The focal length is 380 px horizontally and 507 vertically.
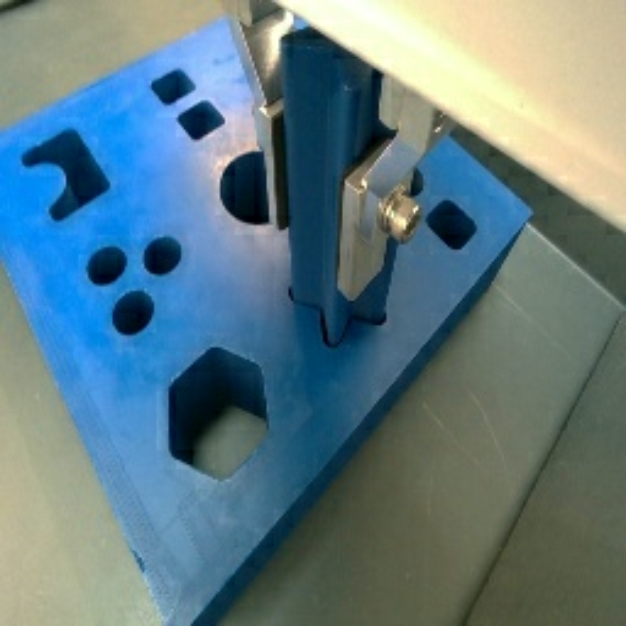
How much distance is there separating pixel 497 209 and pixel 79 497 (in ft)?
0.803

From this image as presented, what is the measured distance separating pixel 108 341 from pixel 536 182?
0.901 feet

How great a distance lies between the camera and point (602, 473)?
0.175 m

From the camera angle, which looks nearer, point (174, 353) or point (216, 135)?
point (174, 353)

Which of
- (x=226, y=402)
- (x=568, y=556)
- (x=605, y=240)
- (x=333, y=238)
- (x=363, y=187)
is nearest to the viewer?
(x=363, y=187)

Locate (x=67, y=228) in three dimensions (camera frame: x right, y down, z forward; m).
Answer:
(-0.120, -0.032, 0.191)

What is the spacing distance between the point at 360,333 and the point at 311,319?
23mm

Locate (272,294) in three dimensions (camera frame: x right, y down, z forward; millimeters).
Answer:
(-16, -6, 179)

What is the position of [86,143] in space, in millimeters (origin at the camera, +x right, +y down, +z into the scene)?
(-126, -73, 217)

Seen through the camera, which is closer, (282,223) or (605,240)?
(282,223)

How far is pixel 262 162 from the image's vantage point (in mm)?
225

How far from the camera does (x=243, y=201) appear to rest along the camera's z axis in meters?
0.235

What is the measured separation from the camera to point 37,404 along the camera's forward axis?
0.204m

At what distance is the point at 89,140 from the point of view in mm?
218

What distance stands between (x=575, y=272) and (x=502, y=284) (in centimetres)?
5.4

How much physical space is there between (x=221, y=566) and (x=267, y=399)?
49mm

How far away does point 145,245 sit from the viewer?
7.42 inches

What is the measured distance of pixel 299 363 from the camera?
165 mm

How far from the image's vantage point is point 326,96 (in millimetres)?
112

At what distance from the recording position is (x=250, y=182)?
0.754 ft

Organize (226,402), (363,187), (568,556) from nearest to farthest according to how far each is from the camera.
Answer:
(363,187), (568,556), (226,402)

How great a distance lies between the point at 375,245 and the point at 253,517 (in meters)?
0.085

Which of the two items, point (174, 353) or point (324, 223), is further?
point (174, 353)
